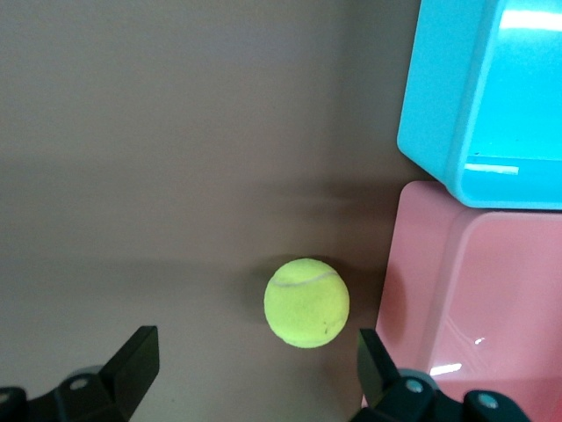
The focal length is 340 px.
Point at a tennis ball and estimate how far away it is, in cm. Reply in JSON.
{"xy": [307, 294], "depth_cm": 23.5}
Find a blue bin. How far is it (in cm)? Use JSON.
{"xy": [463, 47], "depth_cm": 16.6}
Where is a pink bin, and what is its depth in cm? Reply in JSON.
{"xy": [471, 312], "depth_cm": 30.7}
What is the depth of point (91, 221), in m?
0.255
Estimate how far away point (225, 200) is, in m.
0.258
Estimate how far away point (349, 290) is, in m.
0.293
